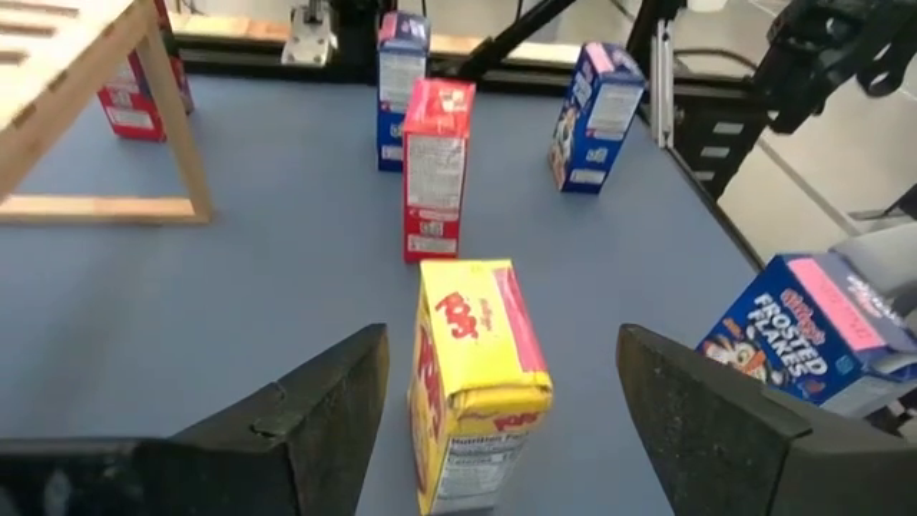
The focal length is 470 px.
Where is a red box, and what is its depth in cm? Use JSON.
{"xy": [437, 116], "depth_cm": 29.1}
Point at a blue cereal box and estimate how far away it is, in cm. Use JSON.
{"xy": [606, 88], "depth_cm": 38.3}
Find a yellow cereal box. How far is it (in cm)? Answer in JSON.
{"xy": [479, 393], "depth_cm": 16.2}
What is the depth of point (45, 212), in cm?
33.9
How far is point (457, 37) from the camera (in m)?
0.674
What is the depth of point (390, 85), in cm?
38.0
